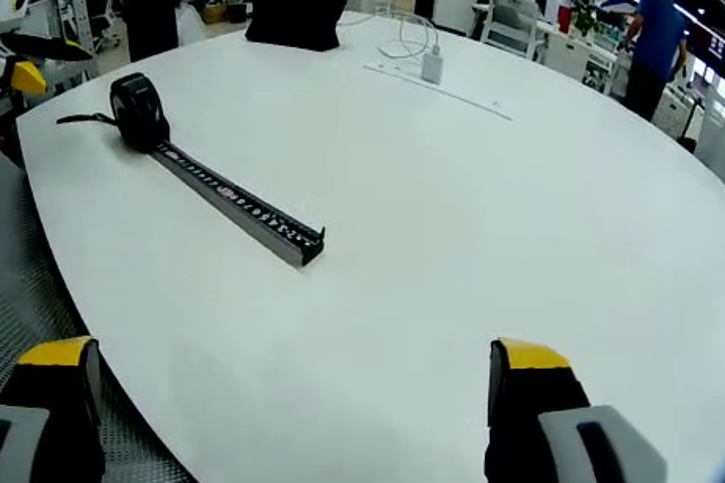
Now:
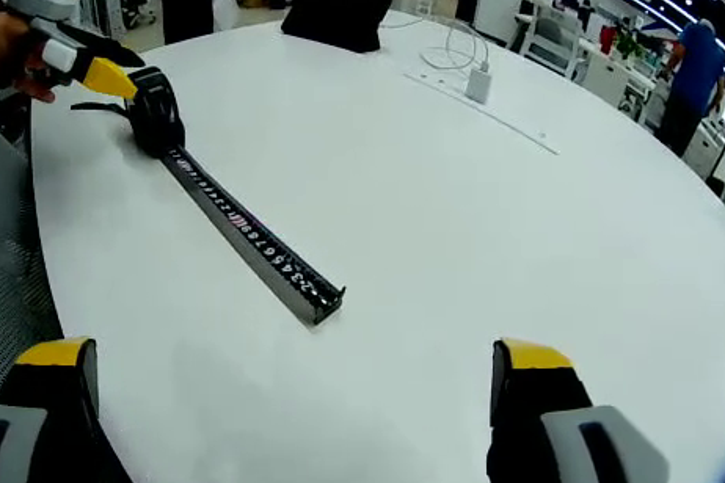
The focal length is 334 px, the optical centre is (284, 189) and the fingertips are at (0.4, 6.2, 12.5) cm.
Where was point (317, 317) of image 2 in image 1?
[304, 258]
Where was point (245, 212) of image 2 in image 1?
[231, 185]
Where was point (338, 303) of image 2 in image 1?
[322, 243]
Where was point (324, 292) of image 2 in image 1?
[307, 235]
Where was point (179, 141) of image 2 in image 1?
[165, 136]
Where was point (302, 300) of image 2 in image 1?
[289, 244]
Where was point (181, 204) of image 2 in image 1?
[174, 188]
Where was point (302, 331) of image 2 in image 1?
[291, 275]
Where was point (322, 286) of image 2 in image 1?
[306, 231]
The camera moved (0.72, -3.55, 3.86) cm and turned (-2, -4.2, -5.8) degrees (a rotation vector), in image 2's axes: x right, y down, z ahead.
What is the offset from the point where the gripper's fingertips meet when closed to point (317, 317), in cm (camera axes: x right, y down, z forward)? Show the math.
In image 1: (304, 258)
Lens distortion: too large to triangulate
Depth ≈ 20.0 cm
Right of the camera ≈ 2.1 cm
Down from the camera ≈ 8.1 cm
From the fingertips = (right, down, depth) - fingertips = (2.1, 8.1, 20.0) - (0.4, 6.2, 12.5) = (1.7, 1.9, 7.5) cm
Is that point where the fingertips would close? no
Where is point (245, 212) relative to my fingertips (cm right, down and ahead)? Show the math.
In image 1: (231, 185)
Lens distortion: small
Corrected for the turn = (231, 185) rotated by (2, 4.2, 5.8) degrees = (257, 169)
Parallax in y = 169 - 212 = -43 px
Pixels from centre = 169 - 189 = -20 px
Depth = (focal length · move down - pixels from centre · move ahead) / parallax = (334 · (-3.55) - (-20) · 3.86) / (-43) = (-1185.7 - (-77.2)) / (-43) = -1108.5 / (-43) = 25.8 cm
Right of the camera = (x - centre x) · depth / focal length = (245 - 284) · 25.8 / 334 = -3.0 cm
Down from the camera = (y - centre y) · depth / focal length = (212 - 189) · 25.8 / 334 = 1.8 cm
From the fingertips = (right, down, depth) - fingertips = (-3.0, 1.8, 25.8) - (0.4, 6.2, 12.5) = (-3.4, -4.4, 13.3) cm
Is that point where the fingertips would close? no
